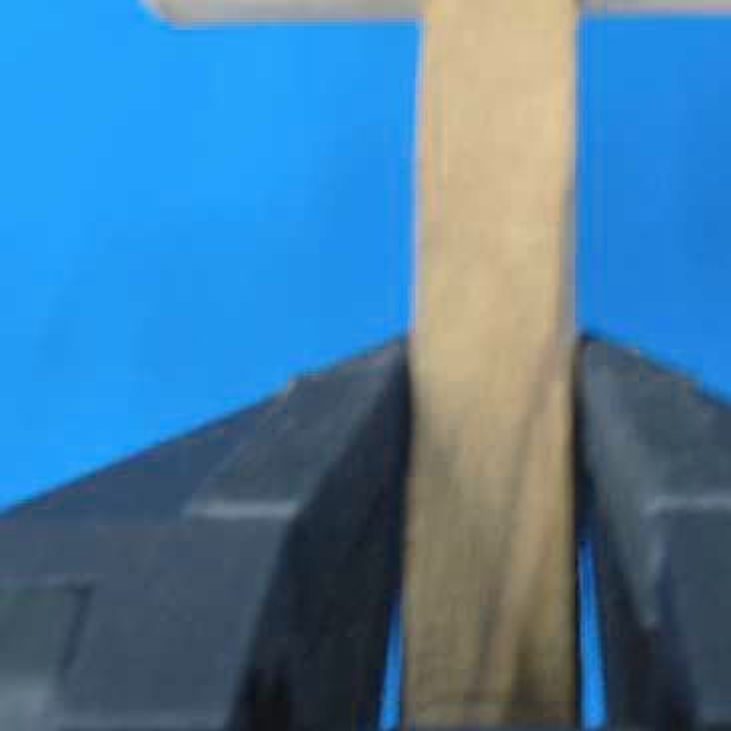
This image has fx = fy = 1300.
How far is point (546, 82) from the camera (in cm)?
13.6
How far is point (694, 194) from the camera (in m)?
0.253
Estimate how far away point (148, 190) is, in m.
0.268
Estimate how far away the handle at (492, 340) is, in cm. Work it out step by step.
Real size ≈ 1.7 cm
Edge pixels: (409, 340), (575, 340)
Size in pixels = 575 - 409 = 166 px
Distance from the camera = focal length * real size / size in pixels = 1300 * 1.7 / 166 = 13.3 cm
